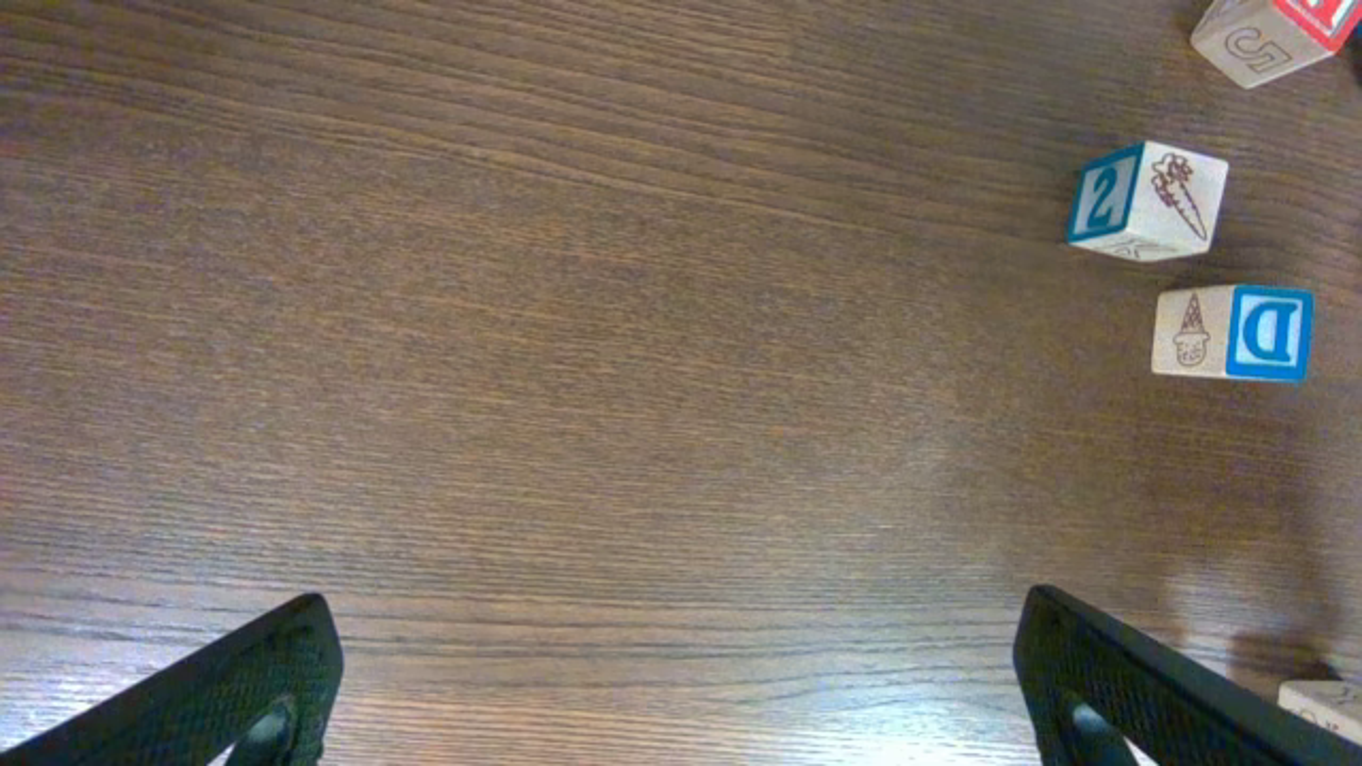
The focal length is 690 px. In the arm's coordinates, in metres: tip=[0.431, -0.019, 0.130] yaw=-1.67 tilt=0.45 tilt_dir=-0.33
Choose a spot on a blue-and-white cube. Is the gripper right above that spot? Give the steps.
Blue-and-white cube: at (1152, 190)
Spot straight below the gripper: (635, 476)
Error right in the picture ~ 0.162 m
Error up in the picture ~ 0.095 m
Picture right, in the arm's axes = (cos(yaw), sin(yaw)) = (cos(-1.67), sin(-1.67)) = (-0.099, -0.995)
Picture up, in the arm's axes = (-sin(yaw), cos(yaw)) = (0.995, -0.099)
Move = error right * picture right + error up * picture up = 0.162 * (-0.099, -0.995) + 0.095 * (0.995, -0.099) = (0.078, -0.171) m
Goal = tip + move = (0.431, -0.019) + (0.078, -0.171) = (0.509, -0.190) m
Length of the move = sqrt(0.078**2 + (-0.171)**2) = 0.188 m
Lined up (within 0.02 m)? 0.188 >= 0.02, so no
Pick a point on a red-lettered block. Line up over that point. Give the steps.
Red-lettered block: at (1260, 39)
Spot straight below the gripper: (635, 476)
Error right in the picture ~ 0.210 m
Error up in the picture ~ 0.151 m
Picture right, in the arm's axes = (cos(yaw), sin(yaw)) = (cos(-1.67), sin(-1.67)) = (-0.099, -0.995)
Picture up, in the arm's axes = (-sin(yaw), cos(yaw)) = (0.995, -0.099)
Move = error right * picture right + error up * picture up = 0.210 * (-0.099, -0.995) + 0.151 * (0.995, -0.099) = (0.129, -0.224) m
Goal = tip + move = (0.431, -0.019) + (0.129, -0.224) = (0.560, -0.243) m
Length of the move = sqrt(0.129**2 + (-0.224)**2) = 0.258 m
Lined up before moving (within 0.02 m)? 0.258 >= 0.02, so no
